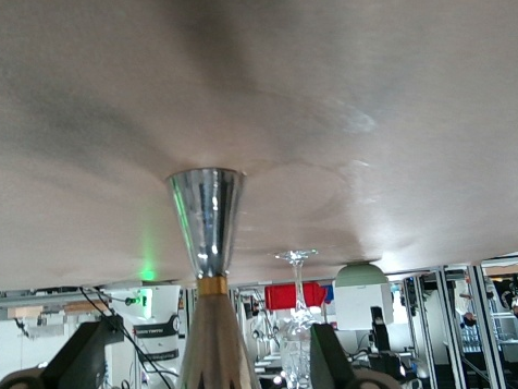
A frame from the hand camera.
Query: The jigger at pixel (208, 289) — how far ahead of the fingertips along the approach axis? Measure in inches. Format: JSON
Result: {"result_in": 1.4}
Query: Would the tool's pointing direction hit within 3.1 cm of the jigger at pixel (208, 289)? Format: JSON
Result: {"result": true}
